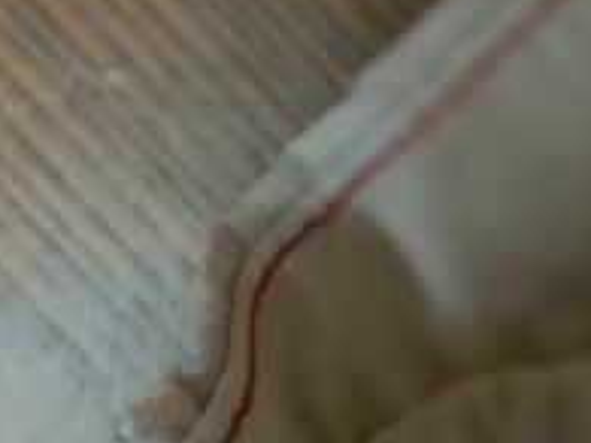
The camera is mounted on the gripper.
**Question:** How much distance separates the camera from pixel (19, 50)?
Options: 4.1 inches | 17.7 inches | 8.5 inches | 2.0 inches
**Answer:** 4.1 inches

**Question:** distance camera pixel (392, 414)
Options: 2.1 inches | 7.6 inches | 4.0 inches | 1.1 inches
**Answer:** 4.0 inches

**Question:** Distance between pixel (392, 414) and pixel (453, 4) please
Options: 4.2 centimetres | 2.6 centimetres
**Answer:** 4.2 centimetres

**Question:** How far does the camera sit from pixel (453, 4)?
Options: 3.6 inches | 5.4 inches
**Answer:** 3.6 inches

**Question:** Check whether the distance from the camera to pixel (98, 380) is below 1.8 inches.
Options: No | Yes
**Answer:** No

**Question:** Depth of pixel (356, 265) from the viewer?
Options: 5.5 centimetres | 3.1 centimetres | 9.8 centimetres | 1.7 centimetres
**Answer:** 9.8 centimetres

